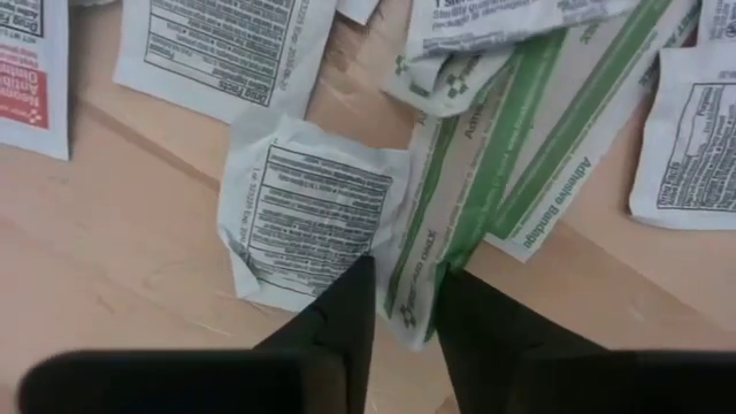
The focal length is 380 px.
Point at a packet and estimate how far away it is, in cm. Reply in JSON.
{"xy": [223, 56], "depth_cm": 9.3}
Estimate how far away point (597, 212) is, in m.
0.103
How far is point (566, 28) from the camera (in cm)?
8.8
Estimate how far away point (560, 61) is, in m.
0.090
